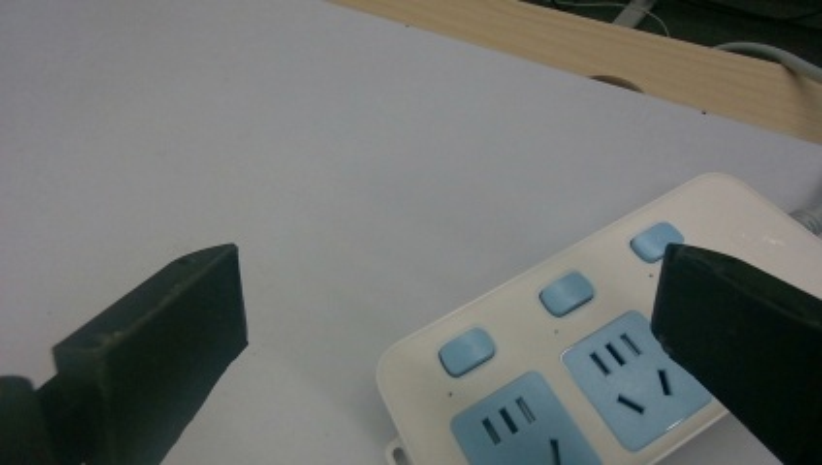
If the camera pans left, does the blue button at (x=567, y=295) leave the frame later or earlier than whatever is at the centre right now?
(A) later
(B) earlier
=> B
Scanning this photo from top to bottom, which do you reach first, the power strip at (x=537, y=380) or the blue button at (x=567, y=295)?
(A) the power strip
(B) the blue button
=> B
